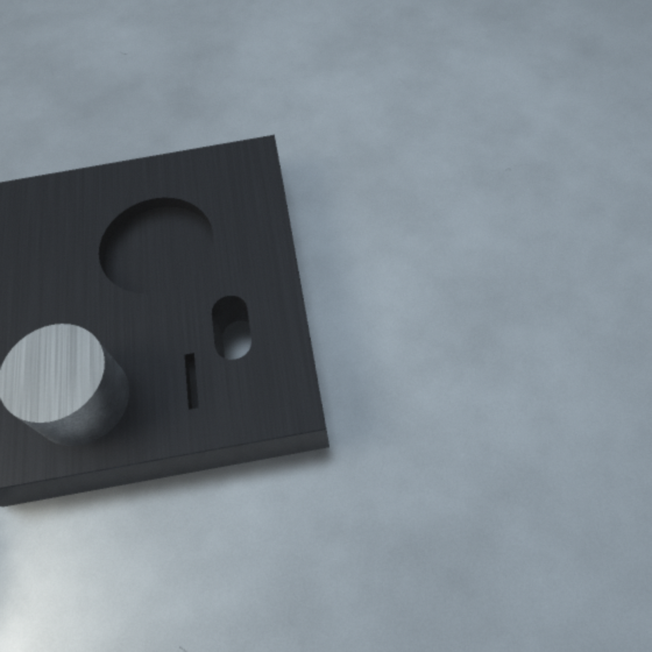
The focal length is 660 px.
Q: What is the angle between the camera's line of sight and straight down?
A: approx. 28°
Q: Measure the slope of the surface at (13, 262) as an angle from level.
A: approx. 0°
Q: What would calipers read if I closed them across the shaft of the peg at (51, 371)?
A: approx. 1.6 inches
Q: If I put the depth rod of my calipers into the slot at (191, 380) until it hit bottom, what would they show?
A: approx. 0.3 inches
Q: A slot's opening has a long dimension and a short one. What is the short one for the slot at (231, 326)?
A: approx. 0.6 inches
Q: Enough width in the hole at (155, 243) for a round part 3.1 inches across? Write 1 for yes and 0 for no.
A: 0
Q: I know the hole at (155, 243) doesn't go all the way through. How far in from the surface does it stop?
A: approx. 0.3 inches
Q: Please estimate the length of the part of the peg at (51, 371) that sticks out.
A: approx. 1.1 inches
